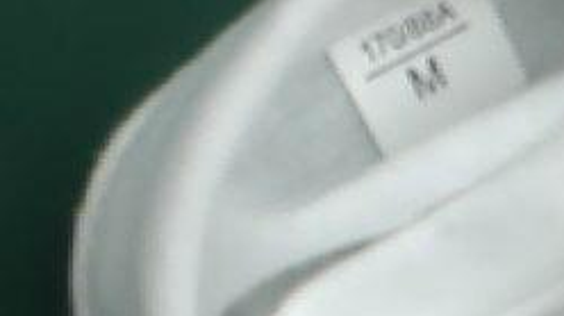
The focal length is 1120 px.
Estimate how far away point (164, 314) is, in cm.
9.8
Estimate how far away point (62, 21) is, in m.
0.10
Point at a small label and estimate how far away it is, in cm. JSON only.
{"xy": [435, 62], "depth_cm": 10.2}
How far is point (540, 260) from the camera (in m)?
0.11
